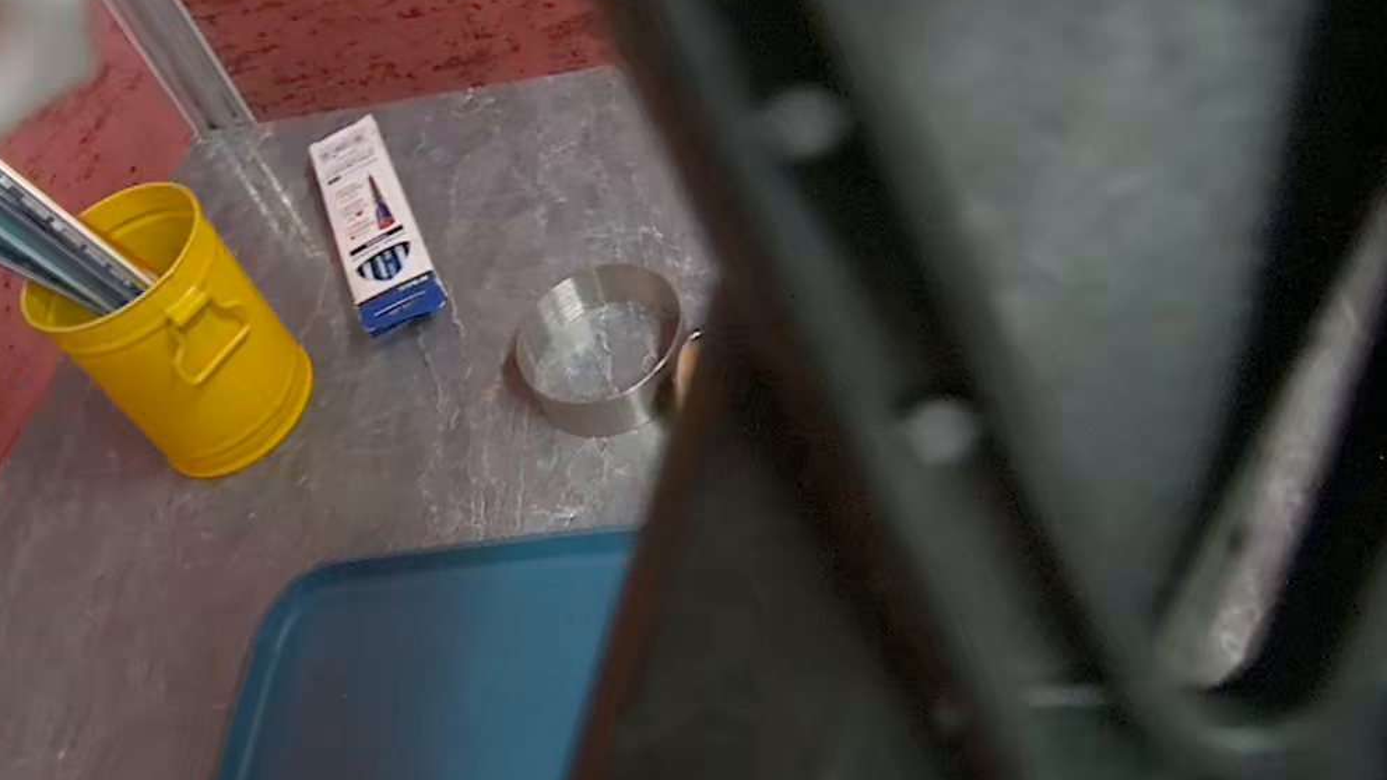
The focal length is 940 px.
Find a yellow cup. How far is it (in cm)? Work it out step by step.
Location: (193, 358)
Edges: (111, 398), (239, 269)
Span in pixels = sqrt((239 - 111)^2 + (398 - 269)^2) = 182 px
Actual span: about 8.3 cm
Depth = focal length * actual span / span in pixels = 940 * 8.3 / 182 = 42.9 cm
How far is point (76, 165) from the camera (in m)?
0.658
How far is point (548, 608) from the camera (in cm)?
39.1
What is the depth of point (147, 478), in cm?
51.7
